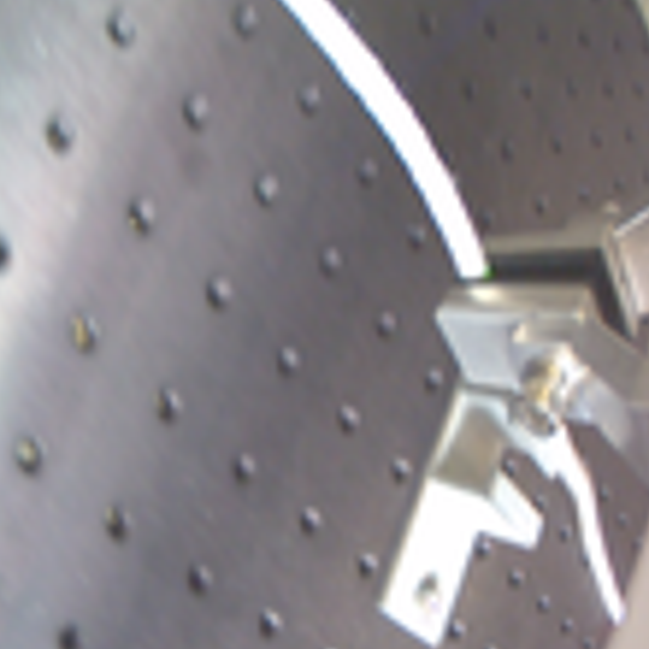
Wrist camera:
In the actual world, point 333,197 is how far from point 362,427? ~5.1 cm.
For this image, determine the depth of point 38,144. ~13.0 cm.
Seen from the camera, which is farther off, point 144,2 or point 292,67? Point 292,67.
